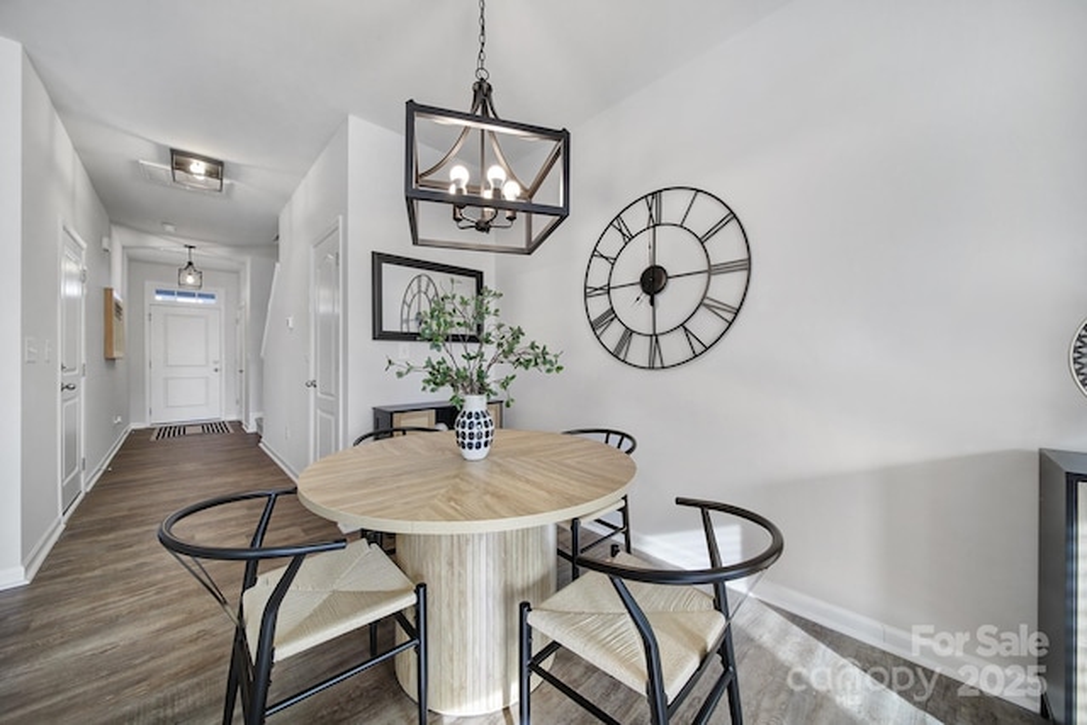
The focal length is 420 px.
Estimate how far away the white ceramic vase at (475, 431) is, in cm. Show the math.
Edge pixels: (474, 394), (474, 461)
Actual size ≈ 24.1 cm
Size in the image = 461 − 394 = 67 px
Depth = focal length × actual size ÷ size in the image = 420 × 24.1 ÷ 67 = 151.1 cm
